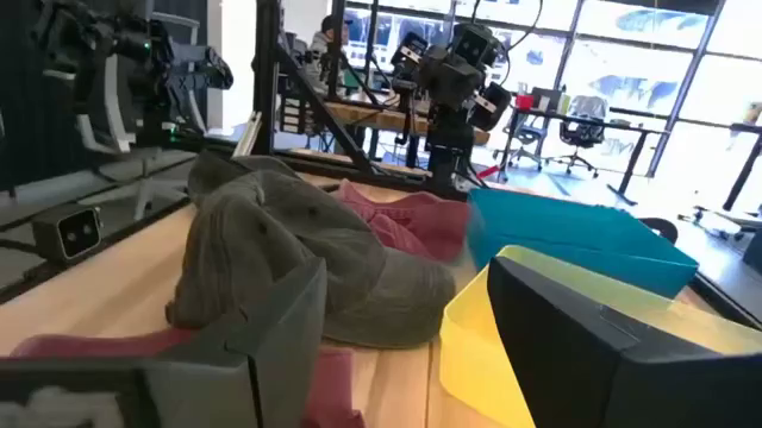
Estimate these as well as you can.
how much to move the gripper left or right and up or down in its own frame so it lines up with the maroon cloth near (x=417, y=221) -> Move 39 mm right and 139 mm down.
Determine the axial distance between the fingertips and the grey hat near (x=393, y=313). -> About 203 mm.
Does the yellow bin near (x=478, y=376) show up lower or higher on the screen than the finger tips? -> In the photo, the yellow bin near (x=478, y=376) appears lower than the finger tips.
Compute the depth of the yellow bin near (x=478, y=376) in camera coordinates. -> Its depth is about 286 mm.
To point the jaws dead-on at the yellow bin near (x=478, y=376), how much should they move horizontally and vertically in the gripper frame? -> Shift it 62 mm right and 157 mm down.
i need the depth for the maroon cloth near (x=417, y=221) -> I'd estimate 532 mm.
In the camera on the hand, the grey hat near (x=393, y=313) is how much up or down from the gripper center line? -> Jog 152 mm down.
